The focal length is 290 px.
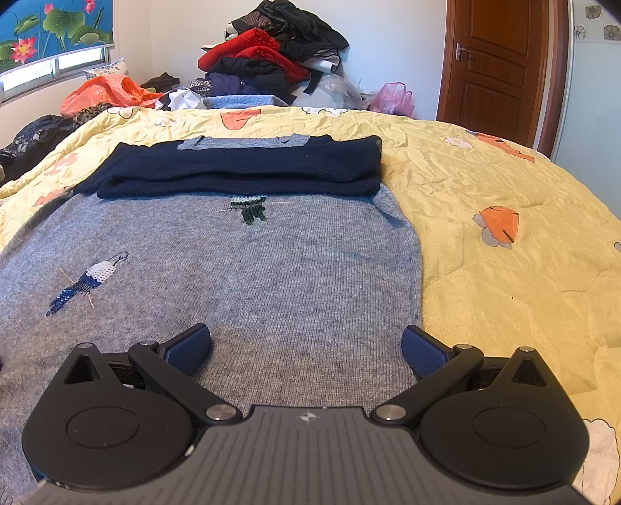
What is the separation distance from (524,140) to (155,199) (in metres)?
2.637

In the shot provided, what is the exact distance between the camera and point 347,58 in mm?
1825

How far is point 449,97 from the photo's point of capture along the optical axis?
1766mm

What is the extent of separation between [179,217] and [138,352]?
0.597ft

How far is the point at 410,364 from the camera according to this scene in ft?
0.404

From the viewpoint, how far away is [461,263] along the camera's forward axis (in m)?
0.192

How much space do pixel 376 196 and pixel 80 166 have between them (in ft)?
1.681

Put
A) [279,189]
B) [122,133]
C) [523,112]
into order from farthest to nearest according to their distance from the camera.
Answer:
[523,112], [122,133], [279,189]

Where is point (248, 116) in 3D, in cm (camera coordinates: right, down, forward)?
(-11.7, -28.3, 51.6)

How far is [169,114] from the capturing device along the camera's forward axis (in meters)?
0.599

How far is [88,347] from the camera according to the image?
70 millimetres

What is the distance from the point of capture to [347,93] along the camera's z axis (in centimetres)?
164.2

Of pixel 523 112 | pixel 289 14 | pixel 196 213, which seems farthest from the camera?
pixel 523 112

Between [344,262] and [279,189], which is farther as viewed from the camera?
[279,189]

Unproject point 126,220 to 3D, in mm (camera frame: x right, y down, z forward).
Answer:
(-172, -38, 234)

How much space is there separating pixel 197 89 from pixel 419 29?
166.4cm

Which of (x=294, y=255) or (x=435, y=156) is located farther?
(x=435, y=156)

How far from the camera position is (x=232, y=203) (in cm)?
25.5

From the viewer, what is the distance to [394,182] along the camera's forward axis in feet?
0.983

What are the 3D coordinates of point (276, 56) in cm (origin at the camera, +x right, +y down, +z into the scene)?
(-18.2, -118.7, 138.0)

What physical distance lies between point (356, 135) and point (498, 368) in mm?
446

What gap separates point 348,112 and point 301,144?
253 mm

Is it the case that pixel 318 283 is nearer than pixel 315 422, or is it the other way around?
pixel 315 422
